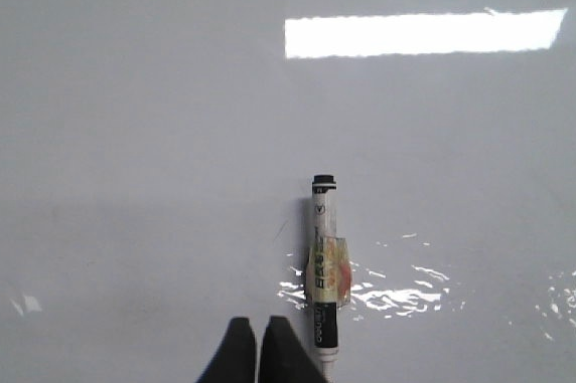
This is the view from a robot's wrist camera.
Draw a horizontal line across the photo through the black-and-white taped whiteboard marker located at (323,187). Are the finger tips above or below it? below
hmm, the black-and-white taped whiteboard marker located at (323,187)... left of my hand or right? right
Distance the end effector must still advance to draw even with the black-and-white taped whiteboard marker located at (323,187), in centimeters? about 18.4 cm
